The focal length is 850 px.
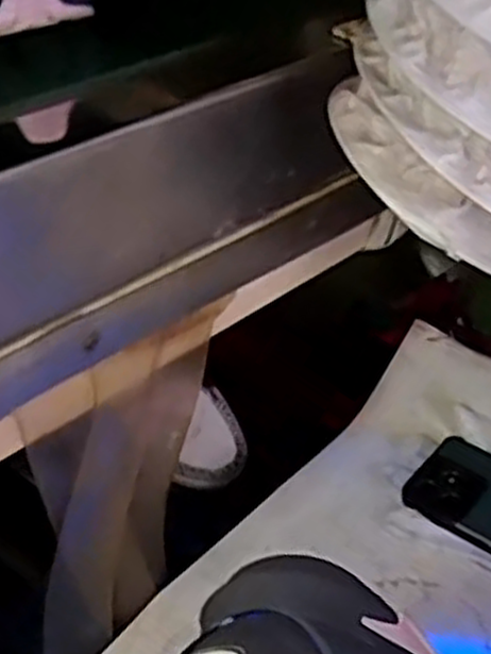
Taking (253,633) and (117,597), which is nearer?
(253,633)

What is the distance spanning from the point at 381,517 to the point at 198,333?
0.235 meters

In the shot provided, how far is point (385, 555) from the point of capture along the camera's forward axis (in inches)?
23.58

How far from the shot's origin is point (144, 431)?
19.85 inches

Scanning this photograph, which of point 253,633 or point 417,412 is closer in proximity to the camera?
point 253,633

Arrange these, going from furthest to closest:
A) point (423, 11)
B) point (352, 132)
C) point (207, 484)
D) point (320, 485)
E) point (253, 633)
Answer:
point (207, 484)
point (320, 485)
point (352, 132)
point (423, 11)
point (253, 633)

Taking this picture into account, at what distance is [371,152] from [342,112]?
0.099 ft

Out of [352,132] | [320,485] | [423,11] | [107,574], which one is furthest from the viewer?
[320,485]

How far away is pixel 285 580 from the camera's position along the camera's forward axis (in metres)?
0.336

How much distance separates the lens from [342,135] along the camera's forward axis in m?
0.434

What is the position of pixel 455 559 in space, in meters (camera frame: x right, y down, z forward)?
(0.152, 0.168, 0.592)

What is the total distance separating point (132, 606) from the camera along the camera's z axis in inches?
21.51

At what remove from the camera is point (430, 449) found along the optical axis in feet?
2.219

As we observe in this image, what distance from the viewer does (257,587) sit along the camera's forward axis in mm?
337

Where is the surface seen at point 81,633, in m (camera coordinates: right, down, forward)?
(-0.104, 0.194, 0.521)

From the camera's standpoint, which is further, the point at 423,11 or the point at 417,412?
the point at 417,412

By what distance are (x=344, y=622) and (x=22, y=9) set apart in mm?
309

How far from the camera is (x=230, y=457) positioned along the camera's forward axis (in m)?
0.711

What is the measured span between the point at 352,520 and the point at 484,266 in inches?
10.58

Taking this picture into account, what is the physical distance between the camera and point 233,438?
2.357 ft

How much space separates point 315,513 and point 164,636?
0.145 metres

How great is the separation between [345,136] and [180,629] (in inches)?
12.90

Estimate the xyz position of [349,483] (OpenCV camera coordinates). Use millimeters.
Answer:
(80, 121, 643)
